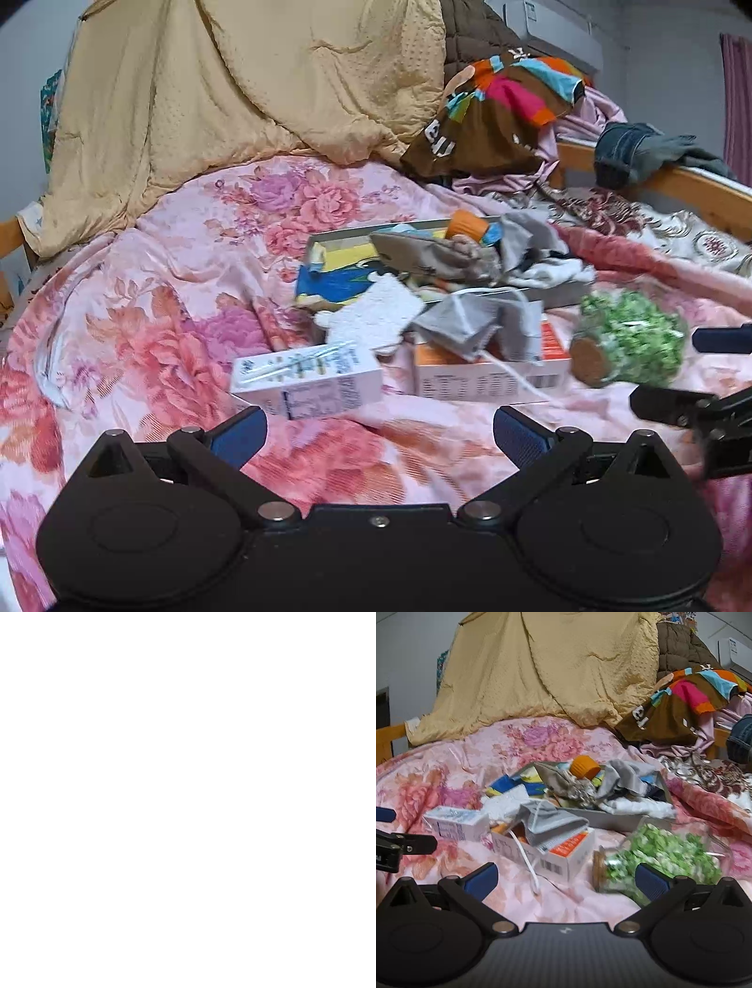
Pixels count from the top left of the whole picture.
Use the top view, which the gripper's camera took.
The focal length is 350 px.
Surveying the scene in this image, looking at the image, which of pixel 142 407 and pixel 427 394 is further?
pixel 427 394

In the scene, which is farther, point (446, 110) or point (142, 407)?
point (446, 110)

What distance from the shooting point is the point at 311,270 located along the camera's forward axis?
44.5 centimetres

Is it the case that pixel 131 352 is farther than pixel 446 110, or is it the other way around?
pixel 446 110

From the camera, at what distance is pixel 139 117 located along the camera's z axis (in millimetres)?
649

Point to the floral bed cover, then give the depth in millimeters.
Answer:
[155,301], 297 millimeters

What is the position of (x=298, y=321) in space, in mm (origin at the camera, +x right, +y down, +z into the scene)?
(-94, -3, 394)

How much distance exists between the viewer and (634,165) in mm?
462

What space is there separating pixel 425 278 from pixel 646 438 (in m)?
0.32

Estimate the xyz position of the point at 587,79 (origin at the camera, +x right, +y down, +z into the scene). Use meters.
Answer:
(0.622, -0.737, 0.726)

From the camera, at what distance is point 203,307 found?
38.3 cm

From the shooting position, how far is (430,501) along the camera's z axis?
0.581 ft

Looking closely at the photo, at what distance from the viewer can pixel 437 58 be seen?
741mm

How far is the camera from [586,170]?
0.61 metres

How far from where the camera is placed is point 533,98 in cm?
61.0

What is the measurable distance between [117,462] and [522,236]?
0.40 m

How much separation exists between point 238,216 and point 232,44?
2.110 ft

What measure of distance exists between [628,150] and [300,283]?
2.008 feet
